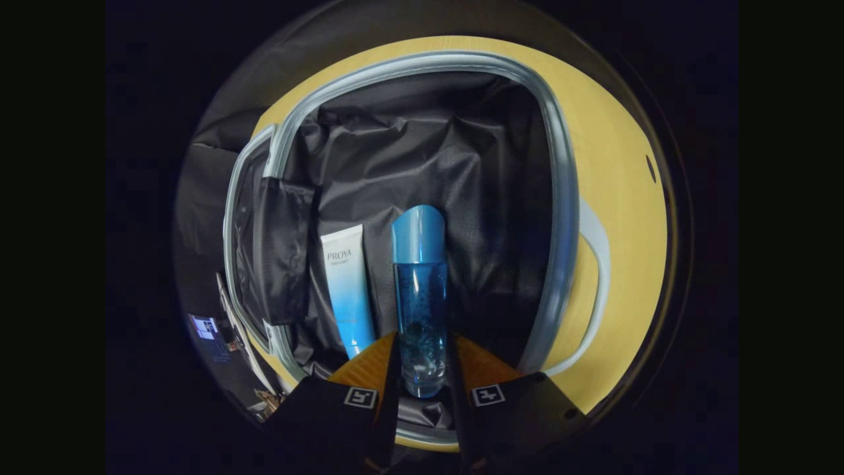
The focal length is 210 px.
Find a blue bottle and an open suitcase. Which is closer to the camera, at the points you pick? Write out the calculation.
Blue bottle: at (420, 290), depth ≈ 12.7 cm
Open suitcase: at (561, 218), depth ≈ 8.8 cm
Depths: 8.8 < 12.7
Answer: open suitcase
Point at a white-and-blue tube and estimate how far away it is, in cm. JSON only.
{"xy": [346, 284], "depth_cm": 16.5}
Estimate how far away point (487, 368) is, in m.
0.087
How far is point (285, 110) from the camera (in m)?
0.195
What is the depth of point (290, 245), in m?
0.165
